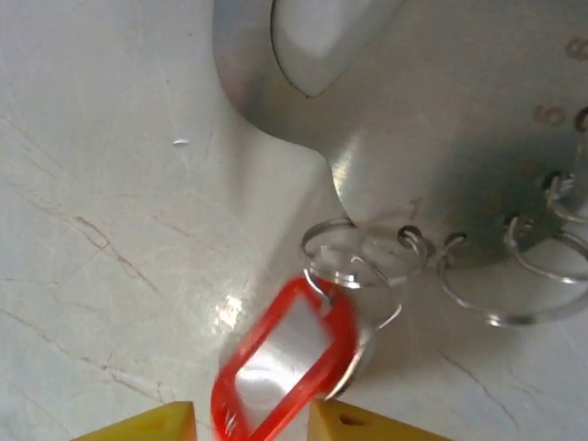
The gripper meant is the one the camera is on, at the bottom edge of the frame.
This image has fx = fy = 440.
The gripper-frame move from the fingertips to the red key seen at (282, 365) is 0.7cm right, 0.9cm up and 0.8cm forward.
